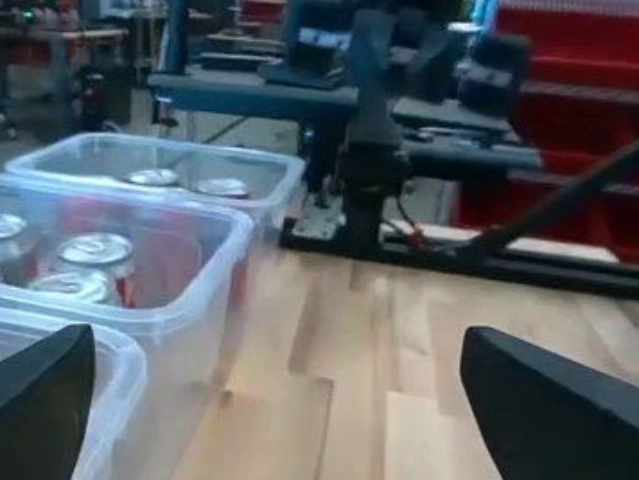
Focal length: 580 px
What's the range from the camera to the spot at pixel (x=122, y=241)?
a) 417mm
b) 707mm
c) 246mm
a) 417mm
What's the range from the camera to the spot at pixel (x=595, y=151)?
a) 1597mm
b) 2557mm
b) 2557mm
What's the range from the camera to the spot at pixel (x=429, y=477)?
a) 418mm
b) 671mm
a) 418mm
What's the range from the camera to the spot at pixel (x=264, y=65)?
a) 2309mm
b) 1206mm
b) 1206mm
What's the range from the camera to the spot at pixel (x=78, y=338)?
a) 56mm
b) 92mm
b) 92mm
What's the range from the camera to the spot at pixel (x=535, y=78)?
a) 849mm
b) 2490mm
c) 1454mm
b) 2490mm
